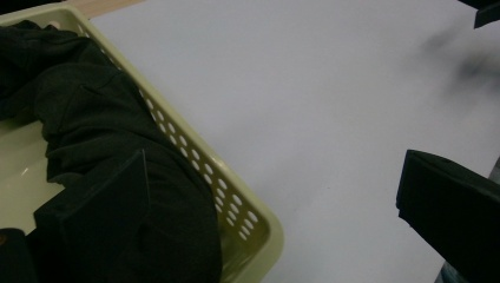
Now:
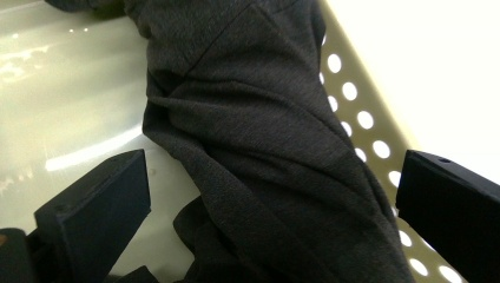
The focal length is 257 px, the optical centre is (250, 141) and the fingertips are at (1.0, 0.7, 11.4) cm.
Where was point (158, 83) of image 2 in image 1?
[51, 145]
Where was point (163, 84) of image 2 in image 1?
[53, 144]
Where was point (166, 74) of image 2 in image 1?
[51, 137]
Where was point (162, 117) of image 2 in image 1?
[56, 166]
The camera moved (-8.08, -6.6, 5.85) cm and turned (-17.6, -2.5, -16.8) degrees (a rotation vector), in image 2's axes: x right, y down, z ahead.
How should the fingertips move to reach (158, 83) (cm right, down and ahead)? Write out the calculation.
In image 1: (51, 145)
Lens distortion: small
Without the rotation = (51, 145) rotated by (17.6, 2.5, 16.8) degrees = (73, 6)
Disparity in x = 73 - 158 = -85 px
Pixels from centre = 73 - 250 = -177 px
Depth = (focal length * move right - pixels from centre * move ahead) / disparity = (257 * (-8.08) - (-177) * 5.85) / (-85) = (-2076.56 - (-1035.45)) / (-85) = -1041.11 / (-85) = 12.2 cm
Right of the camera = (x - centre x) * depth / focal length = (158 - 250) * 12.2 / 257 = -4.4 cm
Down from the camera = (y - centre y) * depth / focal length = (83 - 141) * 12.2 / 257 = -2.8 cm
From the fingertips = (right, down, depth) - fingertips = (-4.4, -2.8, 12.2) - (1.0, 0.7, 11.4) = (-5.4, -3.5, 0.8) cm
Between the fingers? no
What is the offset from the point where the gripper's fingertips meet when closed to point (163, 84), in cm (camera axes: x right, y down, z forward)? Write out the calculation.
In image 1: (53, 144)
Lens distortion: small
Without the rotation = (53, 144) rotated by (17.6, 2.5, 16.8) degrees = (75, 5)
Disparity in x = 75 - 163 = -88 px
Pixels from centre = 75 - 250 = -175 px
Depth = (focal length * move right - pixels from centre * move ahead) / disparity = (257 * (-8.08) - (-175) * 5.85) / (-88) = (-2076.56 - (-1023.75)) / (-88) = -1052.81 / (-88) = 12.0 cm
Right of the camera = (x - centre x) * depth / focal length = (163 - 250) * 12.0 / 257 = -4.1 cm
Down from the camera = (y - centre y) * depth / focal length = (84 - 141) * 12.0 / 257 = -2.7 cm
From the fingertips = (right, down, depth) - fingertips = (-4.1, -2.7, 12.0) - (1.0, 0.7, 11.4) = (-5.1, -3.4, 0.6) cm
Between the fingers? no
